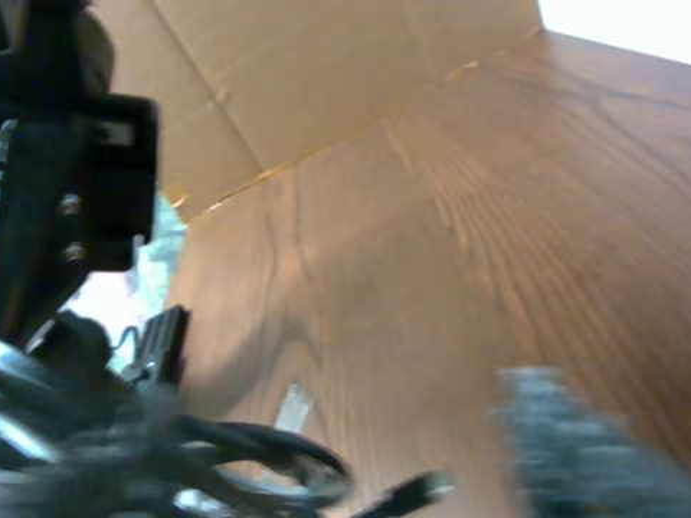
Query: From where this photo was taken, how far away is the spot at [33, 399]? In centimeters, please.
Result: about 9.6 cm
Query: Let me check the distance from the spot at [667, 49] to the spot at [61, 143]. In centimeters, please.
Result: about 72.0 cm
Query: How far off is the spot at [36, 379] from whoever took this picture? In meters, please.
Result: about 0.097 m
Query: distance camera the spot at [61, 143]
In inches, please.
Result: about 5.4 in
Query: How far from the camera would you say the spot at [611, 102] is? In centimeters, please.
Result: about 59.0 cm
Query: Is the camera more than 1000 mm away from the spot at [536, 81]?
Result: no
